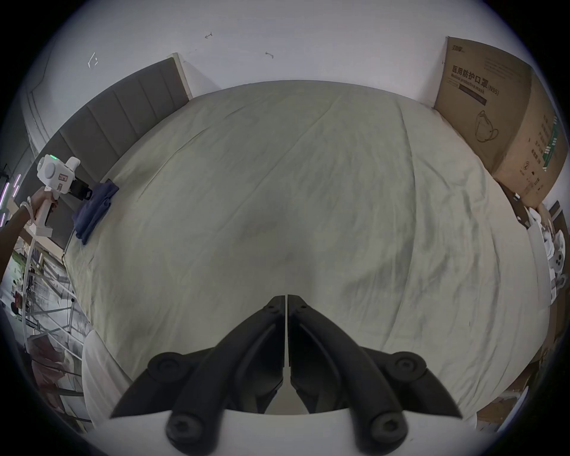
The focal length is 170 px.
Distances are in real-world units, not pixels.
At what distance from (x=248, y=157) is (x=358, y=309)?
283mm

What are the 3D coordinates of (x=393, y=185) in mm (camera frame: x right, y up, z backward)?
(167, 67, -220)

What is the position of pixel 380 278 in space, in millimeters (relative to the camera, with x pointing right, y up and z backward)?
(101, -53, -155)

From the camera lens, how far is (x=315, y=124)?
1.077 ft

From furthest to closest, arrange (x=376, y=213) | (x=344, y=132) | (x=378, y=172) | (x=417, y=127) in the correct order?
(x=417, y=127) > (x=344, y=132) > (x=378, y=172) > (x=376, y=213)

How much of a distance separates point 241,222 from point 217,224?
0.034 meters

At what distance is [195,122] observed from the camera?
1.455ft

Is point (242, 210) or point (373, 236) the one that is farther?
point (242, 210)

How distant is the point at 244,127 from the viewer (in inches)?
13.85

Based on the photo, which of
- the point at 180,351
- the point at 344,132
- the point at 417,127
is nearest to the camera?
the point at 180,351

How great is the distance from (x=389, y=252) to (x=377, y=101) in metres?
0.616

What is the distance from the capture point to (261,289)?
162 millimetres

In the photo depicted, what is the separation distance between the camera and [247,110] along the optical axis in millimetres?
423

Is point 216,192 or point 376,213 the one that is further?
point 216,192

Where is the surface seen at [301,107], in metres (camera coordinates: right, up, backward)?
(0.048, 0.342, -0.397)

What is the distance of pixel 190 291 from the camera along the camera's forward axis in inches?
6.49

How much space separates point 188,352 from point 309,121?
0.466 m

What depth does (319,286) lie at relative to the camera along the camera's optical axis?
159 mm

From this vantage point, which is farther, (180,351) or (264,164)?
(264,164)

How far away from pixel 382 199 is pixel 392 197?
20 millimetres

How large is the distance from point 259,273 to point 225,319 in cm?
6.0

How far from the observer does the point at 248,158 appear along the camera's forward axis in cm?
27.8

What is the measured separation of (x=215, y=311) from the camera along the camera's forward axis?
15.2 centimetres
